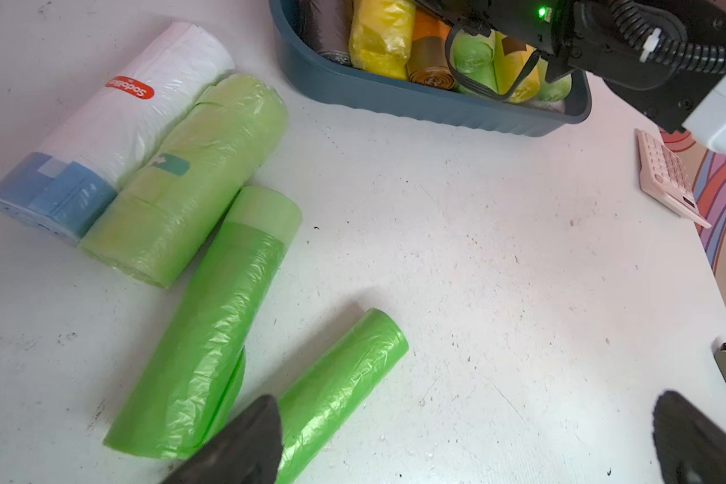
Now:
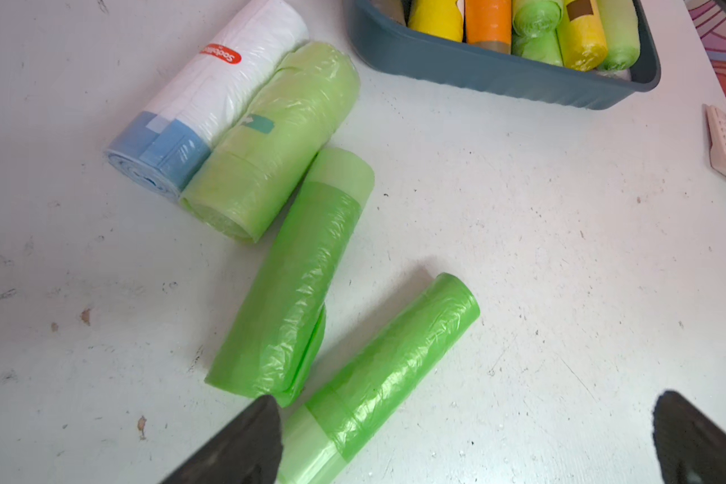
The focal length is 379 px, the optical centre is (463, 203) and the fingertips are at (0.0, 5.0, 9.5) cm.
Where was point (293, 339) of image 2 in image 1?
[205, 391]
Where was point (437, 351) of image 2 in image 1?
[362, 390]
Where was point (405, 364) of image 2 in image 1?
[328, 407]
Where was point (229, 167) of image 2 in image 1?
[136, 213]
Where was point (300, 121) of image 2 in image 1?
[218, 161]
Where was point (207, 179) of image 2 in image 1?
[110, 226]
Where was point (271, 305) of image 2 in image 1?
[181, 357]
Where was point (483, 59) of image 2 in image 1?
[418, 94]
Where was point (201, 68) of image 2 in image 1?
[107, 104]
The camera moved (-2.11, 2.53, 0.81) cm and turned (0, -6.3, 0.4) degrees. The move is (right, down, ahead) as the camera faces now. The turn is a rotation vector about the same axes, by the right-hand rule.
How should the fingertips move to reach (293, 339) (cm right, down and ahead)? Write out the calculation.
In image 1: (205, 391)
Lens distortion: small, but non-square pixels can throw off triangulation
Depth by eye: about 21.1 cm
Right of the camera: about -9.5 cm
Down from the camera: about 7.1 cm
Offset = (right, down, depth) - fingertips = (-9.5, 7.1, 21.1) - (0.0, 5.0, 9.5) = (-9.5, 2.1, 11.6) cm
Is that point where the fingertips would close? no
